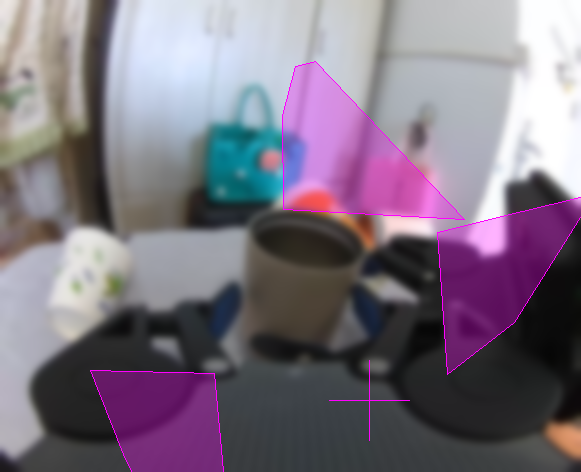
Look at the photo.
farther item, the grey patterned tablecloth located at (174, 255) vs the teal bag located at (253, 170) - the teal bag
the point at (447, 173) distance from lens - 0.818 m
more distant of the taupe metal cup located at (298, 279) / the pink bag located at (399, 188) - the pink bag
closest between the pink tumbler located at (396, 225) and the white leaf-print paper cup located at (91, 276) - the white leaf-print paper cup
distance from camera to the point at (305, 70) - 0.897 m
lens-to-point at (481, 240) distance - 0.781 m
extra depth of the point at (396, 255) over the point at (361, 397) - 0.137 m
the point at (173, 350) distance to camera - 0.178 m
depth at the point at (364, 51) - 0.971 m
